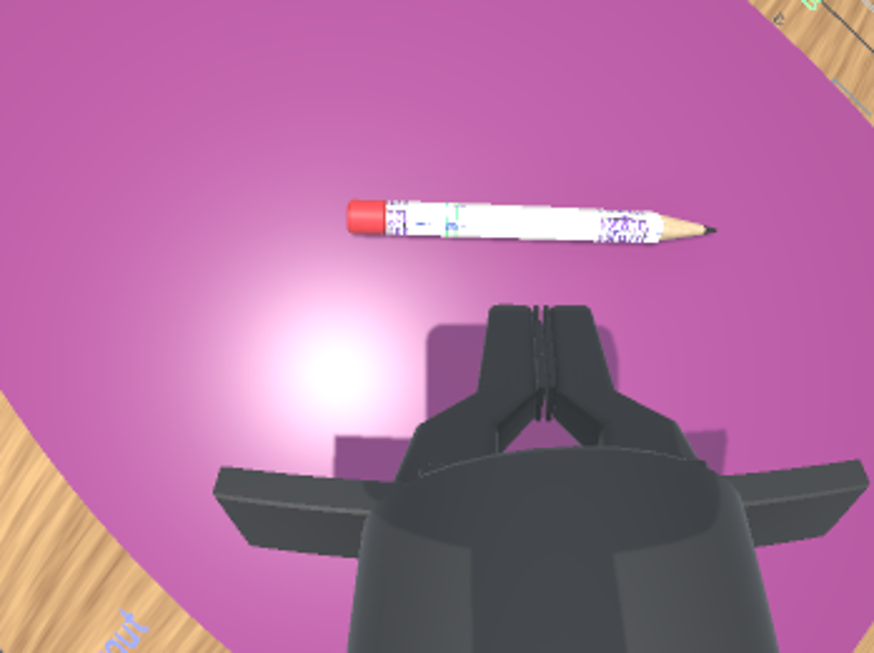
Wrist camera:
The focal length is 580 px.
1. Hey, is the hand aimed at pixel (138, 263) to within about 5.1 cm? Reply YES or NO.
NO
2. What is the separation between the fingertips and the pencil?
4.3 cm
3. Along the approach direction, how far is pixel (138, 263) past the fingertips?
2.8 cm
